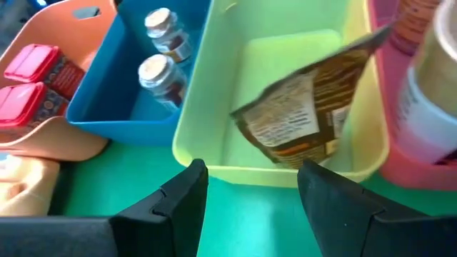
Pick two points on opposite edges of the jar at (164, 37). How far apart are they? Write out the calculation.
Physical span ~ 3.9 cm
Endpoints: (154, 44), (183, 26)
Span in the image = sqrt((183 - 154)**2 + (44 - 26)**2) = 34 px
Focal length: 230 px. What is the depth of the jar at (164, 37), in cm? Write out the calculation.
Depth = focal length * physical span / span in the image = 230 * 3.9 / 34 = 26.4 cm
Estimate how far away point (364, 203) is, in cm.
6.3
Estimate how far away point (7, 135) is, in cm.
24.0
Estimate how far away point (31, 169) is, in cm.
26.1
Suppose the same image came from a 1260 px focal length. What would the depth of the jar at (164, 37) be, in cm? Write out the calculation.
Depth = focal length * physical span / span in the image = 1260 * 3.9 / 34 = 144.5 cm
